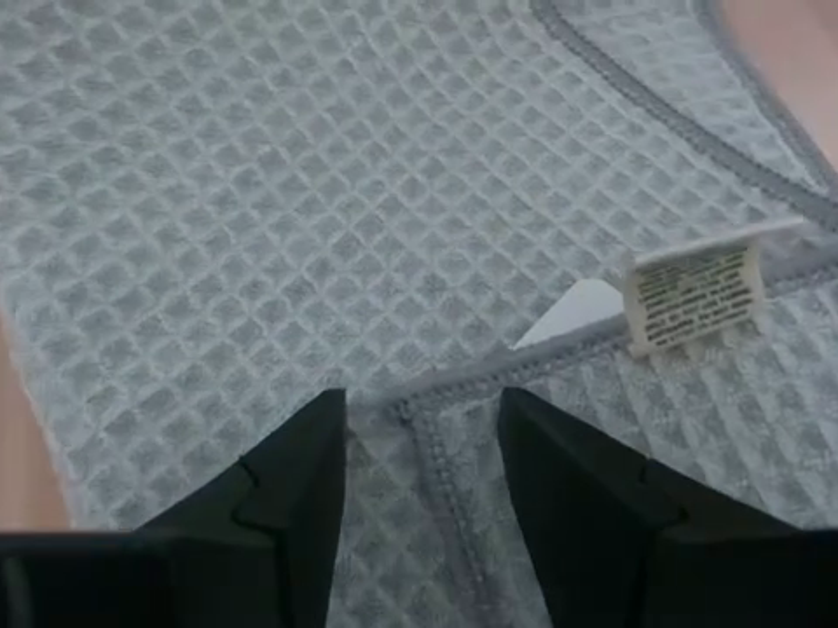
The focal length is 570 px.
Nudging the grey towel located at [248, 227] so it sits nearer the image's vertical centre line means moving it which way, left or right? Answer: right
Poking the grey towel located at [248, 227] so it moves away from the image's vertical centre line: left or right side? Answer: right
